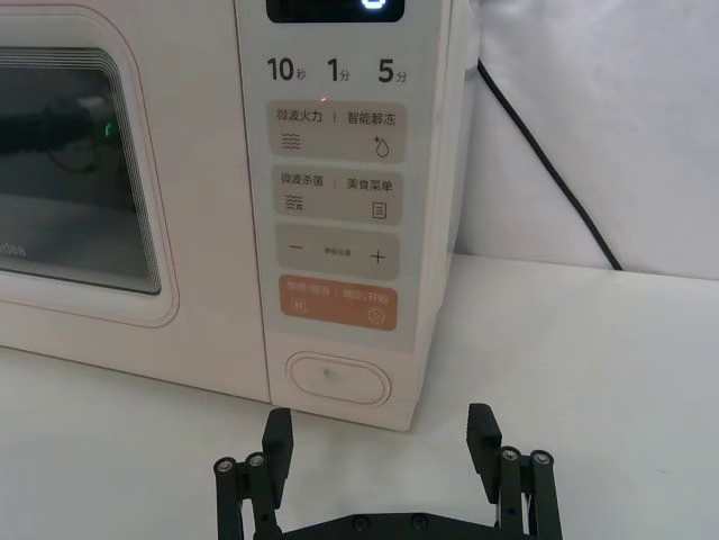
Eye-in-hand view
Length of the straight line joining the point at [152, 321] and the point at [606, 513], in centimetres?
~25.9cm

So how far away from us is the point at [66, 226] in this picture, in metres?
~0.249m

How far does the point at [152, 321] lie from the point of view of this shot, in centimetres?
~25.6cm

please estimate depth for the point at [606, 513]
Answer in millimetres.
~212mm

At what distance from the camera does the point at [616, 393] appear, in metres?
~0.288m

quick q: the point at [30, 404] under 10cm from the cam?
no

